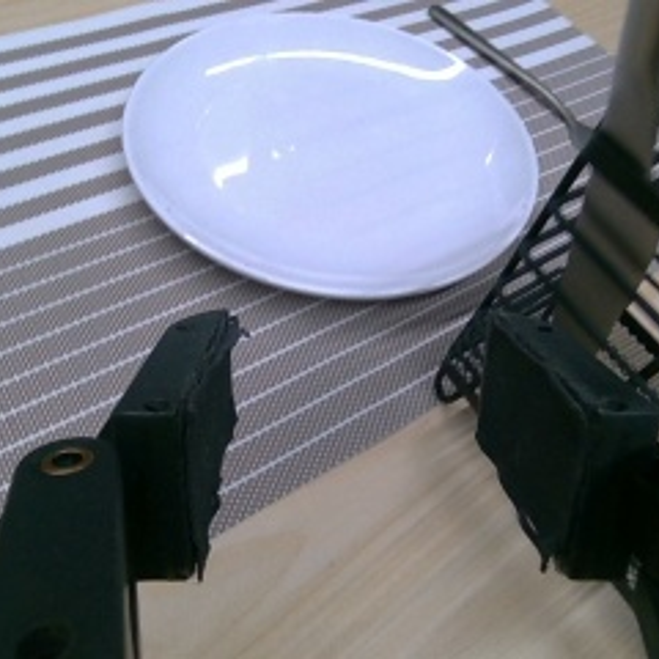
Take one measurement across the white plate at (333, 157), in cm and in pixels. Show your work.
Actual size ≈ 19.6 cm
Edges: (125, 122), (534, 190)
Size in pixels = √((534 − 125)² + (190 − 122)²) = 415 px
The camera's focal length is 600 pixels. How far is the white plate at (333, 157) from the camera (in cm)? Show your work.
Depth = focal length × actual size / size in pixels = 600 × 19.6 / 415 = 28.3 cm
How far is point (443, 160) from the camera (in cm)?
30.6
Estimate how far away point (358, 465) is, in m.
0.219
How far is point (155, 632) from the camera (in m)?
0.183
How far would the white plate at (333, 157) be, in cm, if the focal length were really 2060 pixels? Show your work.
Depth = focal length × actual size / size in pixels = 2060 × 19.6 / 415 = 97.3 cm
